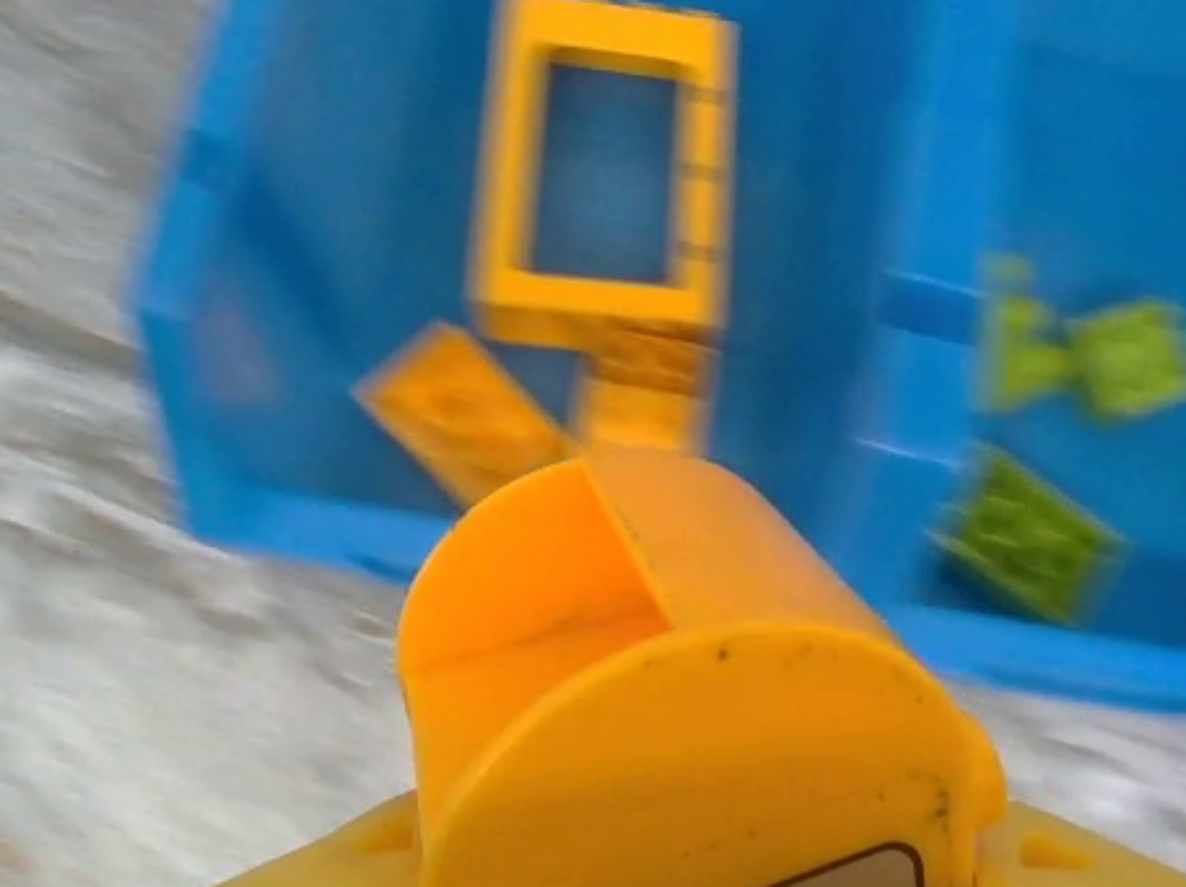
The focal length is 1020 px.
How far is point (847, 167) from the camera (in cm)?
27.3
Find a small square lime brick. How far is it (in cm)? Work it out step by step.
Position in the image: (1137, 354)
Edge pixels: (1118, 304), (1156, 409)
Size in pixels = √((1156 − 1118)² + (409 − 304)²) = 112 px
Physical size ≈ 3.4 cm
Distance from the camera = focal length × physical size ÷ size in pixels = 1020 × 3.4 ÷ 112 = 31.0 cm
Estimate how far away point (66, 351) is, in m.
0.288
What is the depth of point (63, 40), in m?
0.306
